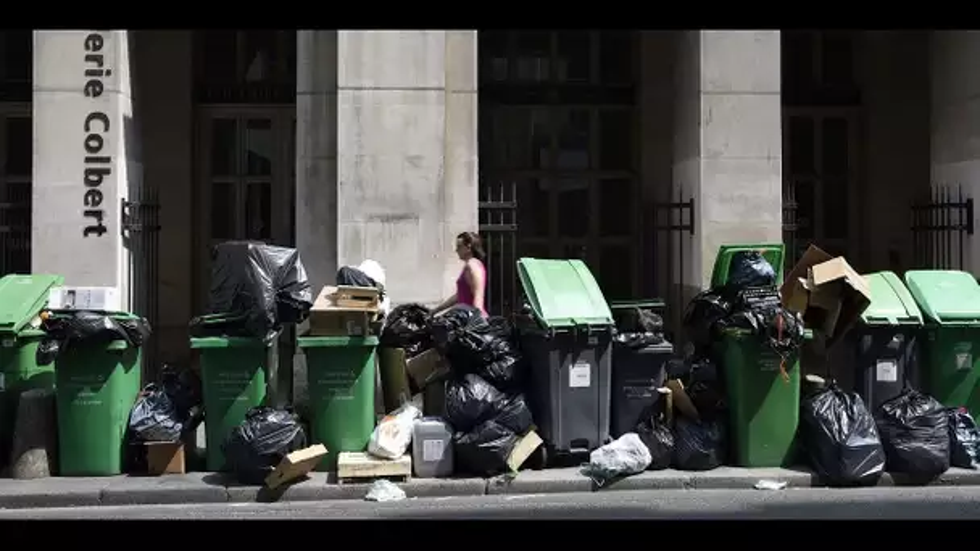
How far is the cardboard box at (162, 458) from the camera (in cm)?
870.3
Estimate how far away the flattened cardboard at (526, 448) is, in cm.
856.2
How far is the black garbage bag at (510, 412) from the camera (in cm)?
860.2
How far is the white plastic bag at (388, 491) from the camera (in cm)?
825.8
